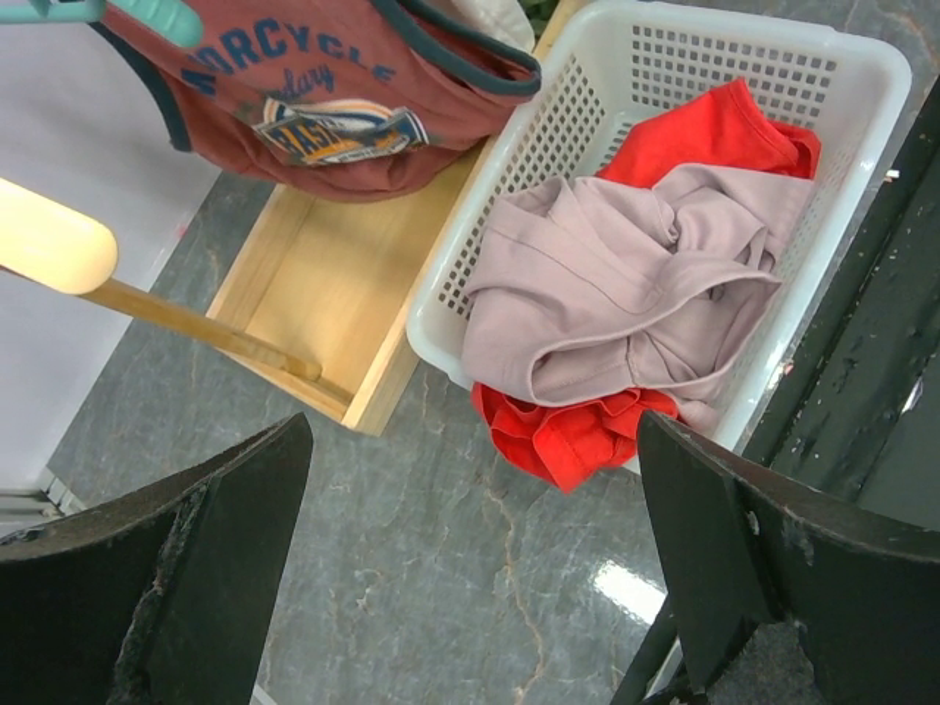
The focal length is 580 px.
Question: The red garment seen at x=563, y=444 right of the gripper? Answer yes or no.
Answer: Yes.

Question: Along the tool's pointing axis, how far past the tip is the red garment seen at x=563, y=444?
Answer: ~113 mm.

